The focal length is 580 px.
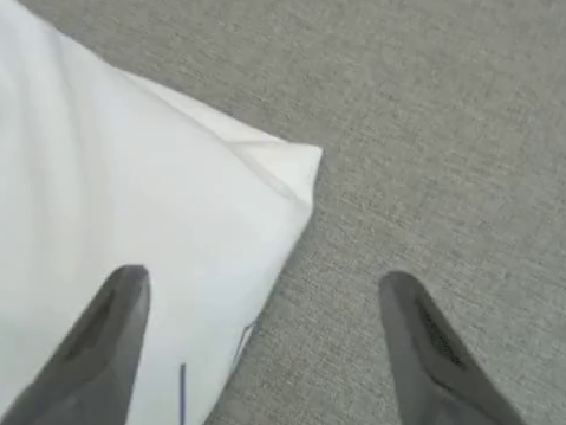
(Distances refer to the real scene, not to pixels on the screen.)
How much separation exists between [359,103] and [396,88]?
13mm

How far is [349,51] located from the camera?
20.1 cm

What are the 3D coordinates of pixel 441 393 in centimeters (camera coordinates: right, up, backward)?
(2.2, -2.5, -8.3)

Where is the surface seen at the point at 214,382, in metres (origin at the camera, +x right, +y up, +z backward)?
(-0.019, -0.047, -0.158)

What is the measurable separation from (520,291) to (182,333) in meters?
0.095

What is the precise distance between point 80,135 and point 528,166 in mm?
134

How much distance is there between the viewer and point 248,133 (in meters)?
0.186

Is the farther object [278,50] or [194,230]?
[278,50]

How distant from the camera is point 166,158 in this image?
6.57 inches

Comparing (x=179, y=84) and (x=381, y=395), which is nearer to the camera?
(x=381, y=395)

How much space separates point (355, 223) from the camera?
178 mm

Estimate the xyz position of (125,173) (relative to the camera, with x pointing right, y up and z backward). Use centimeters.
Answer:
(-4.5, 1.1, -16.5)

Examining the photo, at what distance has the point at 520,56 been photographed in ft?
0.647

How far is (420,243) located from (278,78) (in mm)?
72

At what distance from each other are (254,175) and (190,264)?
1.25 inches

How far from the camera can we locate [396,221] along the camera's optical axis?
177 mm

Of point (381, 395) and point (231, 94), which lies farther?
point (231, 94)

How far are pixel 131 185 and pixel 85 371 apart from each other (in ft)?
0.302

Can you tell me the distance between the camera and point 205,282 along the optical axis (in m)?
0.157

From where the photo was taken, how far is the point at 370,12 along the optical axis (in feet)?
0.679

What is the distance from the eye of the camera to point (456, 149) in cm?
18.5
